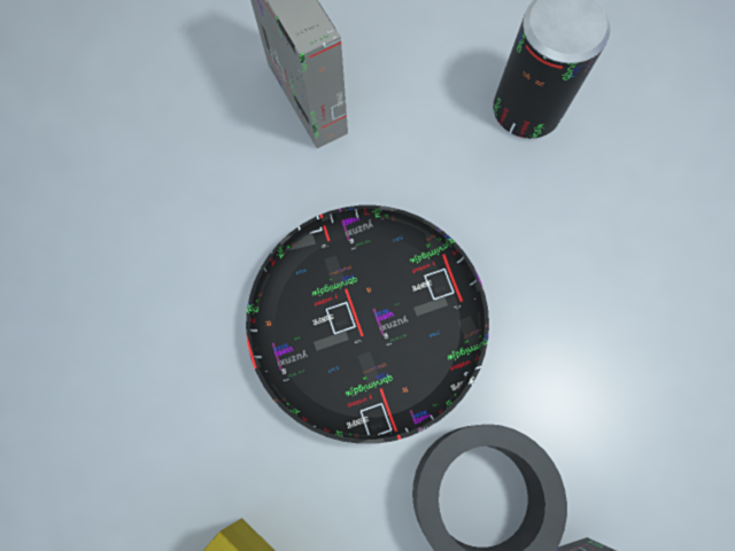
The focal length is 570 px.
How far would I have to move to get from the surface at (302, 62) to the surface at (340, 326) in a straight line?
8in.
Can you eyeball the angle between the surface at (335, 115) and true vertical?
0°.
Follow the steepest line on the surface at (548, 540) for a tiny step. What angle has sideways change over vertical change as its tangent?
90°.
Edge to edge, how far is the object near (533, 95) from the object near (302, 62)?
6in.
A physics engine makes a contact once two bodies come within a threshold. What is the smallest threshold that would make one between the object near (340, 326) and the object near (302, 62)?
3in.
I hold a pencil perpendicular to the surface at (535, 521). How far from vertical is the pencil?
90°.
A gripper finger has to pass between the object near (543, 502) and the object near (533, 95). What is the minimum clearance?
10in.
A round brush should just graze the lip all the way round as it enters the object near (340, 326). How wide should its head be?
8in.
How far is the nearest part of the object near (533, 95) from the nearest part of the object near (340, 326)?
5in.
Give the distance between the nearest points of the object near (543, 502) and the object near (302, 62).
11in.
